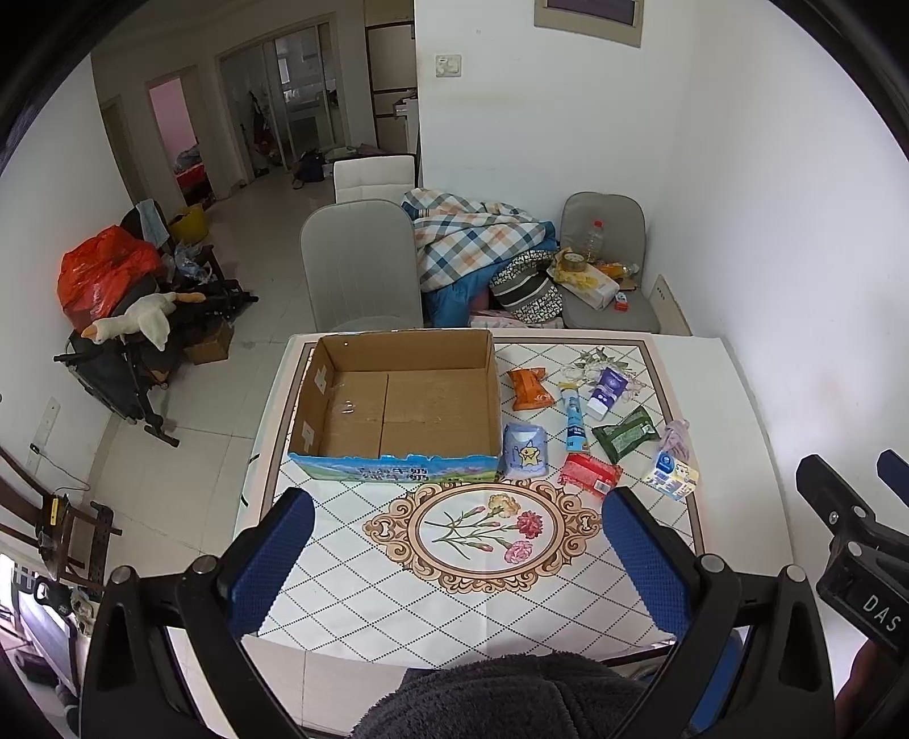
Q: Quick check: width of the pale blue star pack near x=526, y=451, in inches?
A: approximately 3.0 inches
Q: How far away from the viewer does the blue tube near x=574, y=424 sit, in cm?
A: approximately 61.1 centimetres
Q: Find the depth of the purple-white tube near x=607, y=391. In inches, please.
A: approximately 26.3 inches
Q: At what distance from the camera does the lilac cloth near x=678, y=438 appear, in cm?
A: approximately 57.5 centimetres
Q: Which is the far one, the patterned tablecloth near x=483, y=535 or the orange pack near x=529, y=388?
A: the orange pack
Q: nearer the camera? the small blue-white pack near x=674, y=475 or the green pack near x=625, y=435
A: the small blue-white pack
